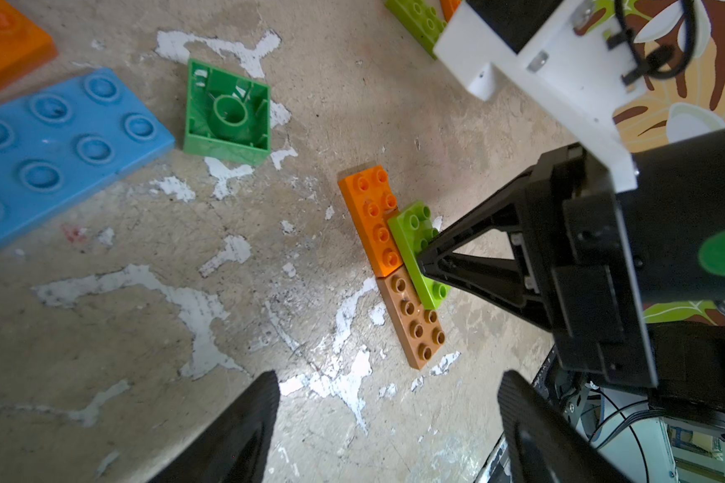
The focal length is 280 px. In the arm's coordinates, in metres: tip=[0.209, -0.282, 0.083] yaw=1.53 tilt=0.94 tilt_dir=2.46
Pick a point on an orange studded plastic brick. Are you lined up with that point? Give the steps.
Orange studded plastic brick: at (416, 324)
Going straight down, the gripper lands at: (306, 356)
Gap right in the picture ~ 0.071 m
Gap up in the picture ~ 0.012 m
Picture right, in the arm's axes = (cos(yaw), sin(yaw)) = (cos(1.53), sin(1.53)) = (0.041, 0.999)
Picture up, in the arm's axes = (-sin(yaw), cos(yaw)) = (-0.999, 0.041)
Move = gap right * picture right + gap up * picture up = 0.071 * (0.041, 0.999) + 0.012 * (-0.999, 0.041) = (-0.009, 0.071) m
Goal = tip + move = (0.209, -0.282) + (-0.009, 0.071) = (0.200, -0.211) m
Distance to move = sqrt((-0.009)**2 + 0.071**2) = 0.072 m
Lined up (within 0.02 m)? 0.072 >= 0.02, so no
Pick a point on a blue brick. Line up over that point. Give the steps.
Blue brick: at (79, 134)
Going straight down, the gripper lands at: (306, 356)
Gap right in the picture ~ -0.096 m
Gap up in the picture ~ 0.081 m
Picture right, in the arm's axes = (cos(yaw), sin(yaw)) = (cos(1.53), sin(1.53)) = (0.041, 0.999)
Picture up, in the arm's axes = (-sin(yaw), cos(yaw)) = (-0.999, 0.041)
Move = gap right * picture right + gap up * picture up = -0.096 * (0.041, 0.999) + 0.081 * (-0.999, 0.041) = (-0.085, -0.093) m
Goal = tip + move = (0.209, -0.282) + (-0.085, -0.093) = (0.124, -0.375) m
Distance to move = sqrt((-0.085)**2 + (-0.093)**2) = 0.126 m
Lined up before the move (within 0.02 m)? 0.126 >= 0.02, so no
